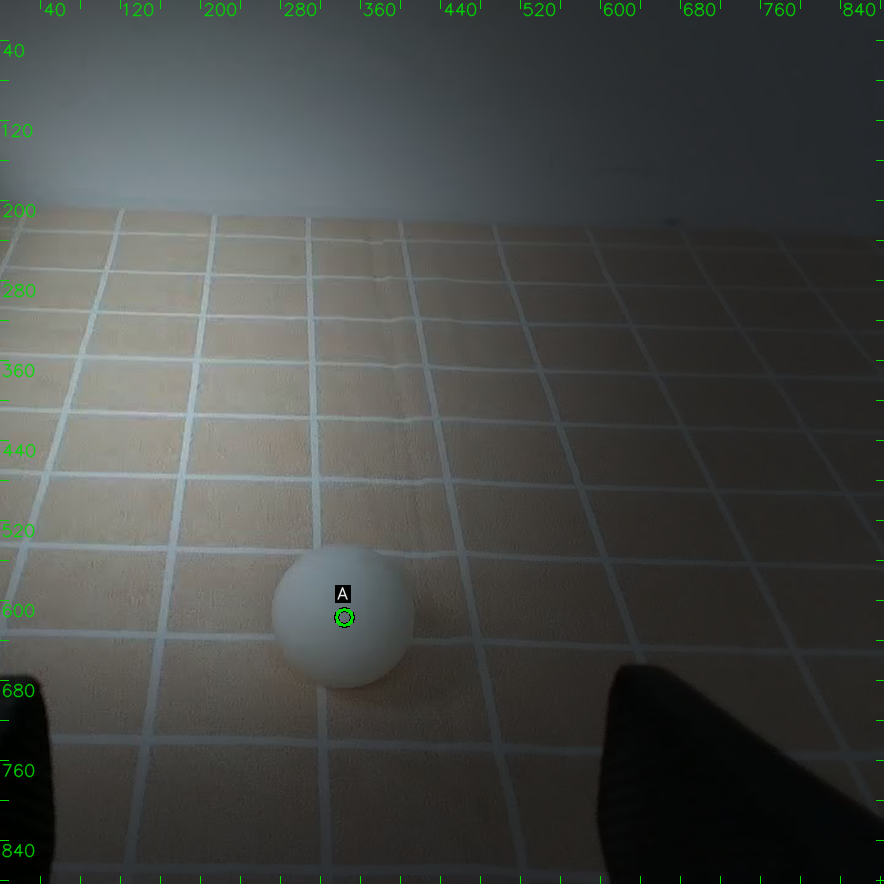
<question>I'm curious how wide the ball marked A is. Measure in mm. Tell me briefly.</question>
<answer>Best guess: 40 mm.</answer>
